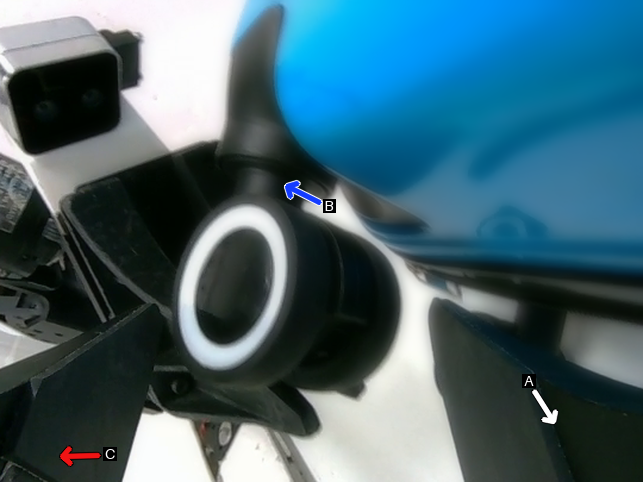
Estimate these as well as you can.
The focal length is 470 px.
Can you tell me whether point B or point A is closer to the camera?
point A
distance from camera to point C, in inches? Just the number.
3.6
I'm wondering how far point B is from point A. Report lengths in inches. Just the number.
4.3
